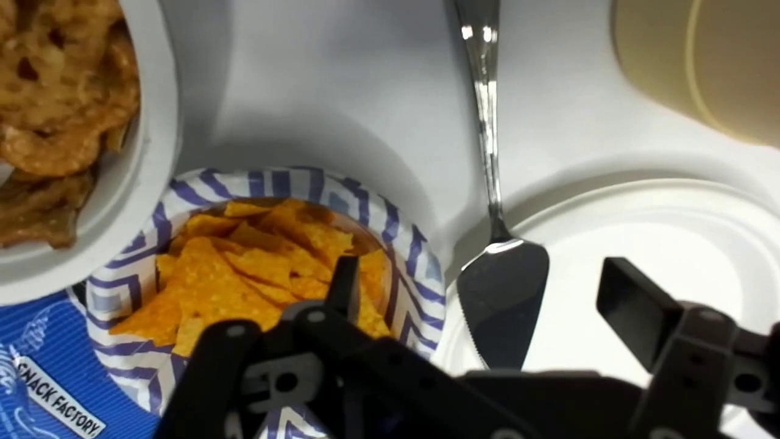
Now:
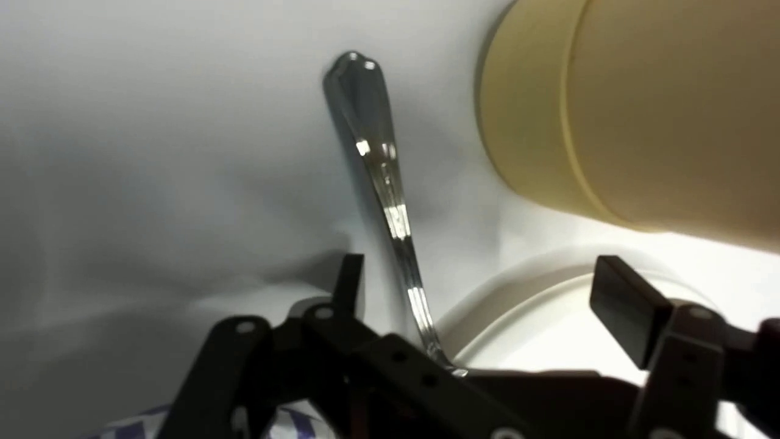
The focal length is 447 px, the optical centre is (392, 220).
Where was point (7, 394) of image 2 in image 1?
[198, 137]
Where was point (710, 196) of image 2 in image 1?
out of view
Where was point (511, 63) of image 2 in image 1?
out of view
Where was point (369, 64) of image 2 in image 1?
out of view
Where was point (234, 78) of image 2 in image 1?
out of view
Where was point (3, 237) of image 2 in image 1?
[210, 18]
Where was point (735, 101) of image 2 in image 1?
out of view
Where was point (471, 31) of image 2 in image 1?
out of view
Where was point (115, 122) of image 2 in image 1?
out of view
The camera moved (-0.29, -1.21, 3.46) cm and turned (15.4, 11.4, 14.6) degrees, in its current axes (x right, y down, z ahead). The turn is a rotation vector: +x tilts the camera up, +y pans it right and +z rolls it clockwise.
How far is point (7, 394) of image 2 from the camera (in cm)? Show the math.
In image 1: (198, 137)
Lens distortion: small
Without the rotation = (198, 137) rotated by (-15.4, -11.4, -14.6) degrees = (80, 325)
Parallax in x = 80 - 7 = 73 px
Pixels from centre = 80 - 392 = -312 px
Depth = (focal length * move right - pixels from centre * move ahead) / parallax = (447 * (-0.29) - (-312) * 3.46) / 73 = (-129.63 - (-1079.52)) / 73 = 949.89 / 73 = 13.0 cm
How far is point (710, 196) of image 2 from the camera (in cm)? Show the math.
In image 1: out of view, so can't triangulate
Estimated depth: about 10.6 cm
